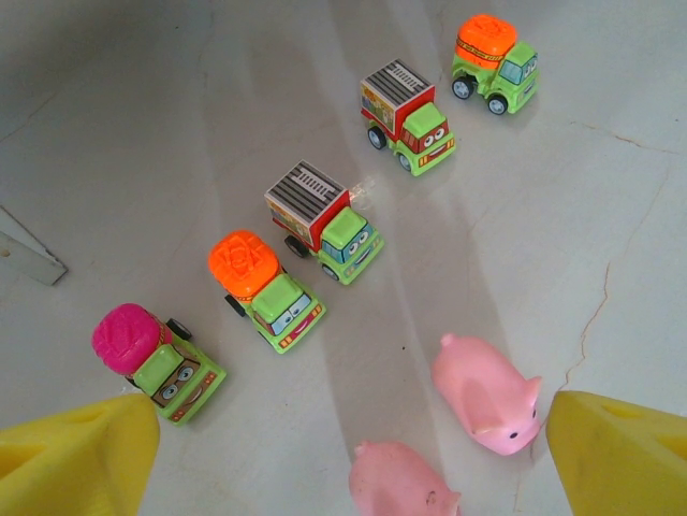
Input: Suppose scene points in front of the lens get negative z values. Which object's z is the maximum of the two, the orange-topped truck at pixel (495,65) or the pink pig toy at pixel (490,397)?
(a) the pink pig toy
(b) the orange-topped truck
Output: a
Input: If a depth image from this camera shows near things brighter, would the orange-topped truck appear darker than the pink pig toy?
(a) yes
(b) no
Output: a
Input: Measuring sideways from the orange-topped truck, which edge of the frame, right or left, could a ruler reach in the shortest distance?
(a) right
(b) left
Output: a
Input: Reading the picture upward from its lower edge, which comes last, the pink pig toy or the orange-topped truck?
(a) the pink pig toy
(b) the orange-topped truck
Output: b
Input: To spot the pink pig toy near the end of an edge-to-edge sweep of the photo, should the sweep begin at the right or left edge?
(a) right
(b) left
Output: b
